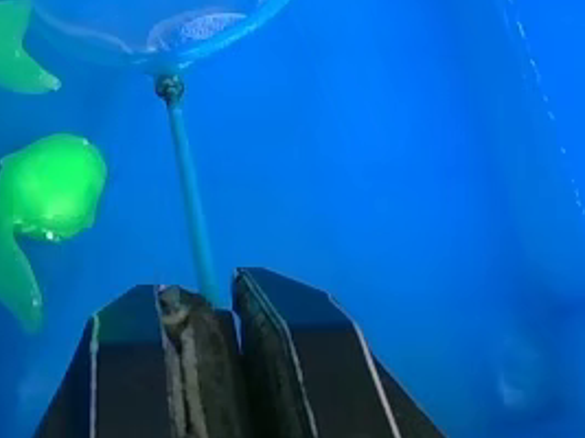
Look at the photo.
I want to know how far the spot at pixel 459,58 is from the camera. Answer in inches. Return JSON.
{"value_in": 9.6}
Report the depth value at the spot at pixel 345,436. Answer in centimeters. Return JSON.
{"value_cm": 6.5}
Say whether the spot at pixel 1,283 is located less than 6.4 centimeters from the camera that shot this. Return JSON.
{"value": false}
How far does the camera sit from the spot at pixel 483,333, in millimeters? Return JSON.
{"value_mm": 218}
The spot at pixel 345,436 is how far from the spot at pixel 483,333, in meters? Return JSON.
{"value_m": 0.159}
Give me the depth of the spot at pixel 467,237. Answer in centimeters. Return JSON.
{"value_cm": 22.6}
